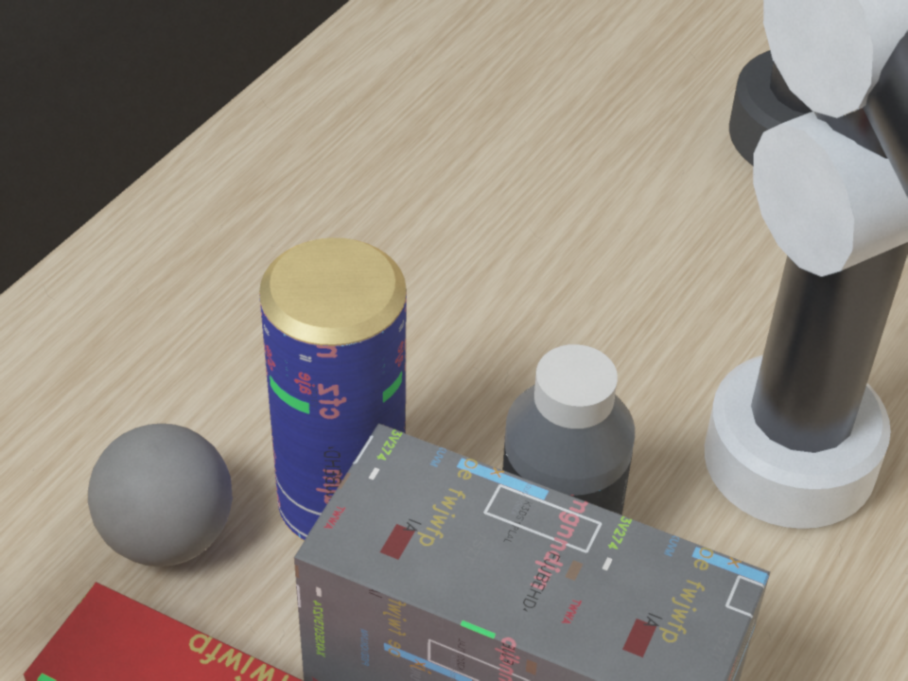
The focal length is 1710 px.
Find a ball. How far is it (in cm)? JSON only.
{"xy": [160, 495], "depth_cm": 65.1}
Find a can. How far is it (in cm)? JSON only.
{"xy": [330, 365], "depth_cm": 60.7}
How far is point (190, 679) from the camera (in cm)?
61.4
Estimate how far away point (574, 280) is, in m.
0.803
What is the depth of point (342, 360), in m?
0.606
